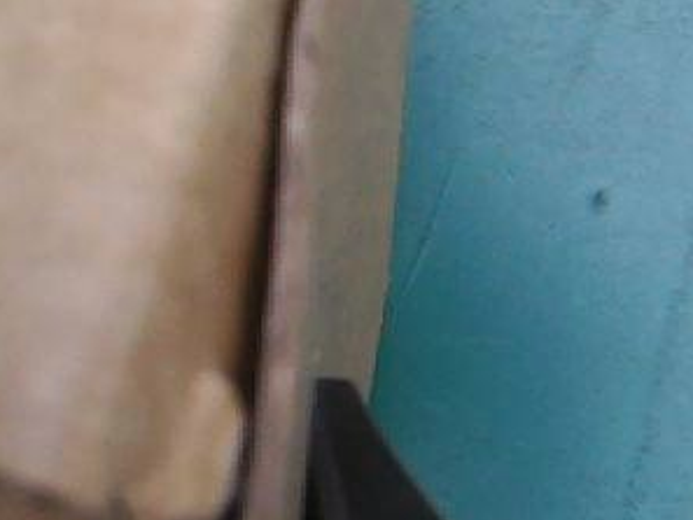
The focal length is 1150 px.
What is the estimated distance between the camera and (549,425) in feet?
0.821

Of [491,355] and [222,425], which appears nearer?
[222,425]

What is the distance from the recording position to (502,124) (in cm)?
24.8

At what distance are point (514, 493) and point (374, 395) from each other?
35 millimetres

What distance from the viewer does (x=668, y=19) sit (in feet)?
0.802

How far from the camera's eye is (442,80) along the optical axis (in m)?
0.249

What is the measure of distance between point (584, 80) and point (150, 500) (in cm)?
18.3

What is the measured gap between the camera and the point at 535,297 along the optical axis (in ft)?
0.818

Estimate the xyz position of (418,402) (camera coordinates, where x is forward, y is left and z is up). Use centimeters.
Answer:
(25.2, -1.5, -3.0)

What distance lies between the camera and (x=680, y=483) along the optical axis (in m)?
0.249

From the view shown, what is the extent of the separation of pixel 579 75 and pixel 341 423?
0.508ft

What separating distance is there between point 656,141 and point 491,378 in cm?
6.1

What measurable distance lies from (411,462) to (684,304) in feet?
0.215

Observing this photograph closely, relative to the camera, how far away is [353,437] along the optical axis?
107mm

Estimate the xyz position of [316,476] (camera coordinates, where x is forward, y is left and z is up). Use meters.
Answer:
(0.100, 0.003, -0.018)

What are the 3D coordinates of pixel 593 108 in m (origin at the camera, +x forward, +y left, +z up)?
(0.247, -0.052, 0.032)

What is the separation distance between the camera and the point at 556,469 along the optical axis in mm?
251

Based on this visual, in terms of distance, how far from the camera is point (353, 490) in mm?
97

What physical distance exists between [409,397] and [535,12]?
87 millimetres
